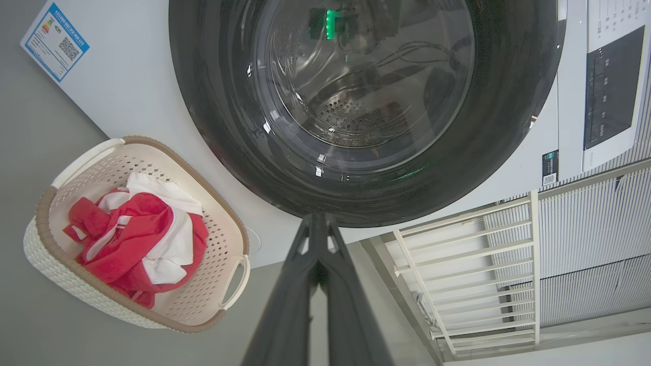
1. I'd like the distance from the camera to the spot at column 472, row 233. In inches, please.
About 62.7 in
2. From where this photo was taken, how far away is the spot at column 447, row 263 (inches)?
About 69.1 in
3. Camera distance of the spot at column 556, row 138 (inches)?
About 14.5 in
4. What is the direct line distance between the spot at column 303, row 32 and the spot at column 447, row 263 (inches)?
About 71.1 in
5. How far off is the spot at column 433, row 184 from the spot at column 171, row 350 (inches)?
About 22.0 in
